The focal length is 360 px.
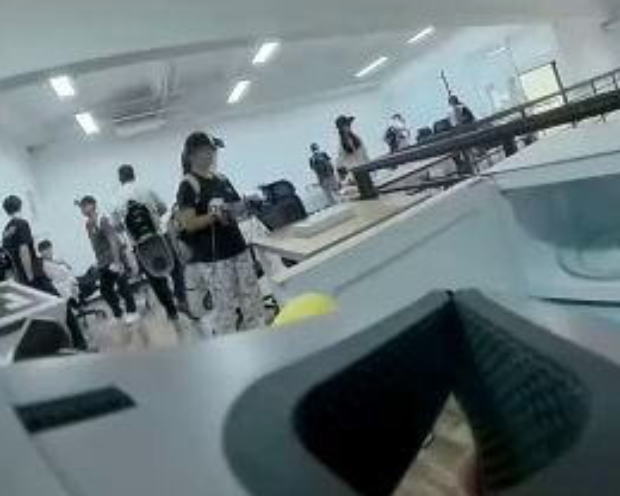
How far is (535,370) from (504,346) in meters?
0.01

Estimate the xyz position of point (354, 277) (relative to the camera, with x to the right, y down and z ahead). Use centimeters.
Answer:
(5.1, 3.6, 45.5)

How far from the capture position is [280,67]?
483.8cm

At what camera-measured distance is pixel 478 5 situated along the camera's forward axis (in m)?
3.12

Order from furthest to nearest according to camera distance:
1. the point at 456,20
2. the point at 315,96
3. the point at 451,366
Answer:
the point at 315,96
the point at 456,20
the point at 451,366

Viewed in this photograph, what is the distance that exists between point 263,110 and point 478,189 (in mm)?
5020

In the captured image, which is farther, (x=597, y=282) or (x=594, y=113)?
(x=594, y=113)

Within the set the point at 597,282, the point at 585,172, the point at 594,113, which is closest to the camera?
the point at 585,172

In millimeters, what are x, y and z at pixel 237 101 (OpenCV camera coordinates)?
(-1132, -1998, 5129)

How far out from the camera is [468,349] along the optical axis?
0.10 m

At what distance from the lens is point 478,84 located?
436.9cm

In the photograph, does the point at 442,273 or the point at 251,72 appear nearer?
the point at 442,273

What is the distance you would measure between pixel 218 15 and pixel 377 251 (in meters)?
2.67

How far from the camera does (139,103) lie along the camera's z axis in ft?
18.00

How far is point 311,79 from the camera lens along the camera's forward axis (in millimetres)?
4837

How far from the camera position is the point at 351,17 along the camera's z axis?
273.0 cm

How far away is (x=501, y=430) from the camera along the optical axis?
9.1 cm

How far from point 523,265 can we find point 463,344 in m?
0.55

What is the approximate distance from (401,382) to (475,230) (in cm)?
48.1

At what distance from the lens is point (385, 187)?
2821mm

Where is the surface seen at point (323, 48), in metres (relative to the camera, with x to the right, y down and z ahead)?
(0.035, -2.730, 4.677)

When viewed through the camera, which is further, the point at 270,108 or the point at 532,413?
the point at 270,108

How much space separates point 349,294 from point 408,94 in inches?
191.10
